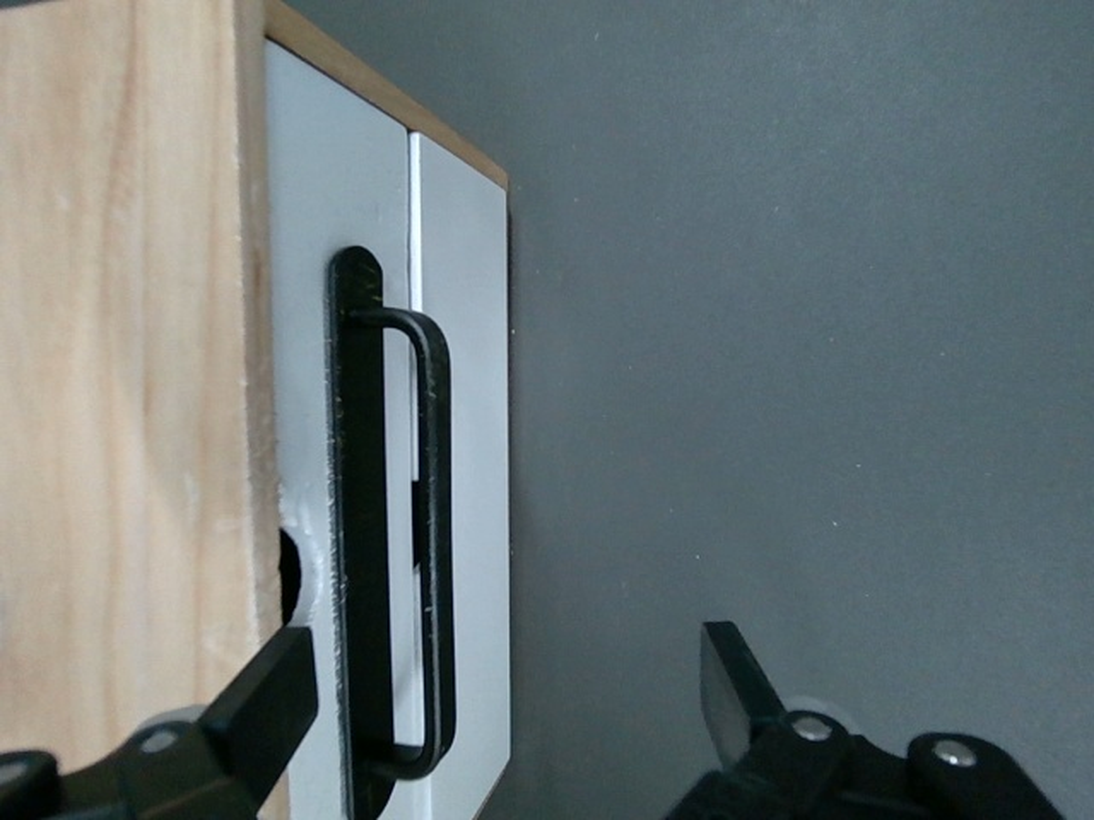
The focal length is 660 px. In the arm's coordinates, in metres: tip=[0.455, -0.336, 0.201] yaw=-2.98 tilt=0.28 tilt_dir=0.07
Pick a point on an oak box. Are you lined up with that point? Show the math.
Oak box: at (120, 342)
Where the gripper would land: (641, 504)
Error right in the picture ~ -0.117 m
Error up in the picture ~ 0.084 m
Picture right, in the arm's axes = (cos(yaw), sin(yaw)) = (cos(-2.98), sin(-2.98)) = (-0.987, -0.161)
Picture up, in the arm's axes = (-sin(yaw), cos(yaw)) = (0.161, -0.987)
Move = error right * picture right + error up * picture up = -0.117 * (-0.987, -0.161) + 0.084 * (0.161, -0.987) = (0.129, -0.064) m
New position = tip + move = (0.455, -0.336) + (0.129, -0.064) = (0.584, -0.400) m
Length of the move = sqrt(0.129**2 + (-0.064)**2) = 0.144 m
Lined up (within 0.02 m)? 0.144 >= 0.02, so no
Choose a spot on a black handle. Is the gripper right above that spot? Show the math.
Black handle: at (428, 513)
Where the gripper would land: (641, 504)
Error right in the picture ~ -0.047 m
Error up in the picture ~ 0.026 m
Picture right, in the arm's axes = (cos(yaw), sin(yaw)) = (cos(-2.98), sin(-2.98)) = (-0.987, -0.161)
Picture up, in the arm's axes = (-sin(yaw), cos(yaw)) = (0.161, -0.987)
Move = error right * picture right + error up * picture up = -0.047 * (-0.987, -0.161) + 0.026 * (0.161, -0.987) = (0.051, -0.018) m
New position = tip + move = (0.455, -0.336) + (0.051, -0.018) = (0.506, -0.354) m
Length of the move = sqrt(0.051**2 + (-0.018)**2) = 0.054 m
Lined up (within 0.02 m)? 0.054 >= 0.02, so no
